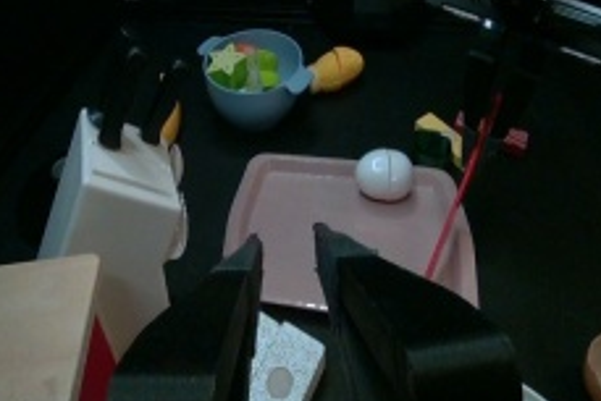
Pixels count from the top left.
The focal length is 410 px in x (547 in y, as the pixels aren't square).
| the white egg near 387,174 actual length | 0.06 meters. |
| measured distance the pink tray near 279,200 to the white egg near 387,174 | 0.11 meters. |
| estimated depth of the white egg near 387,174 | 0.41 meters. |
